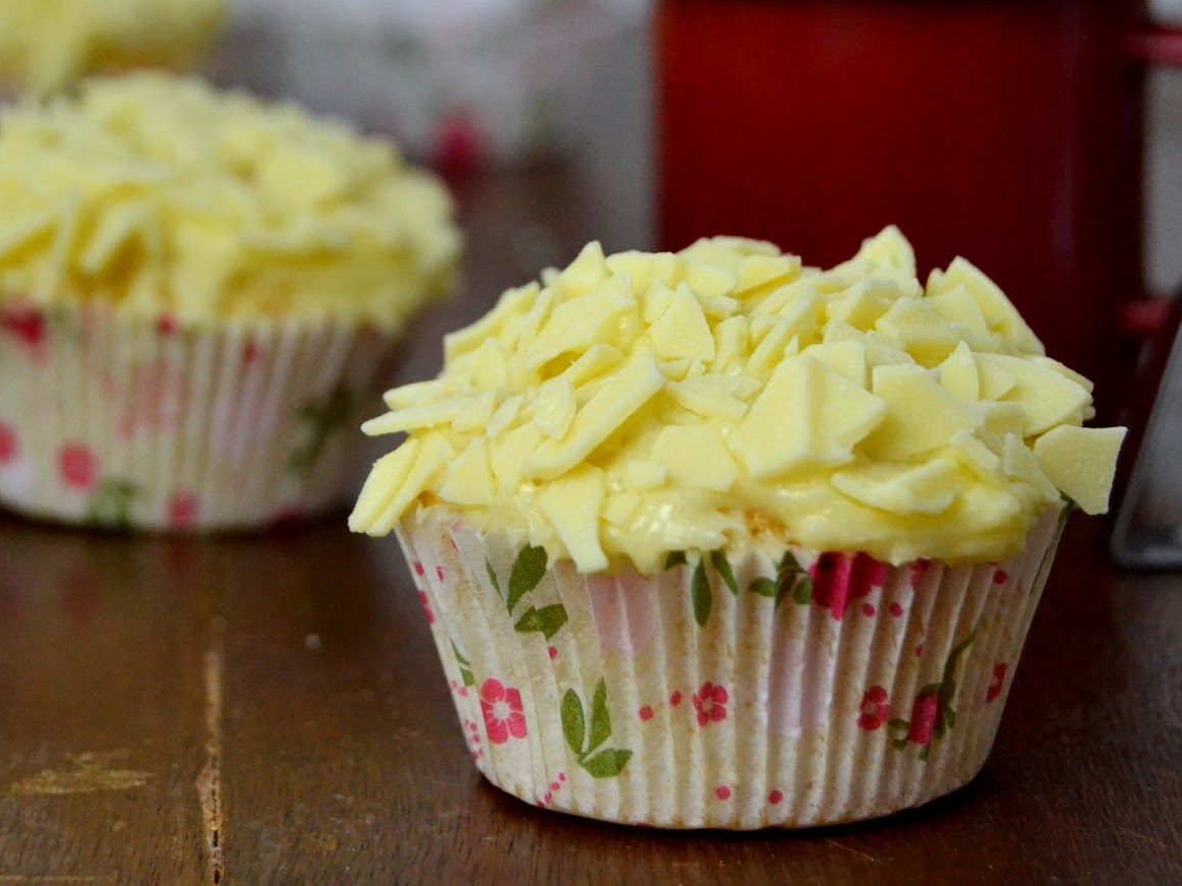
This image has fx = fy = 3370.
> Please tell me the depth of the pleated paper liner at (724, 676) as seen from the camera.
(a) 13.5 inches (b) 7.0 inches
a
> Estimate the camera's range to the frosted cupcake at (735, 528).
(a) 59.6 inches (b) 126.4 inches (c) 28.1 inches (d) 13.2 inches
d
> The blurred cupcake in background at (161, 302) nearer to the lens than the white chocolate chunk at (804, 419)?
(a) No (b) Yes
a
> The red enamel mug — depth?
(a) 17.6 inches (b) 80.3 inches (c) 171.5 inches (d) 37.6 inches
a
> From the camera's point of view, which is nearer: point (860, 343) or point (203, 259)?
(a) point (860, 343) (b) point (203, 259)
a
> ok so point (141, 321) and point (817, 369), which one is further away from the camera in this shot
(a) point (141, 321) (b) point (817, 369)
a
